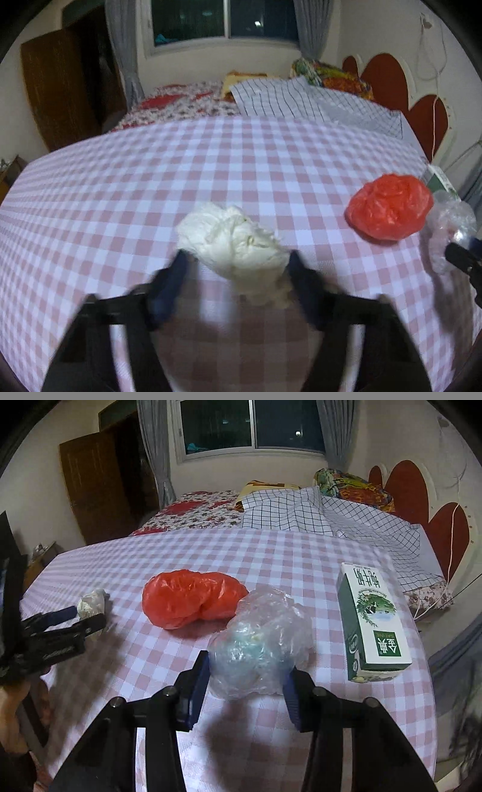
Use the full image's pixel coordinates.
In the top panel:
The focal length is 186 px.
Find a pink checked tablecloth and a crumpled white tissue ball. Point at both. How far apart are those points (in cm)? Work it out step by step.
Pink checked tablecloth: at (151, 181), depth ≈ 19.1 cm
Crumpled white tissue ball: at (232, 241), depth ≈ 9.7 cm
Gap across the image ≈ 10.3 cm
Depth gap = 19.1 - 9.7 = 9.4 cm
Distance = sqrt(gap across the image^2 + depth gap^2) = sqrt(10.3^2 + 9.4^2) = 13.9 cm
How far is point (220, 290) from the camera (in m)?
0.116
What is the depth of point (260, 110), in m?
0.804
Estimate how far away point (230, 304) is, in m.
0.109
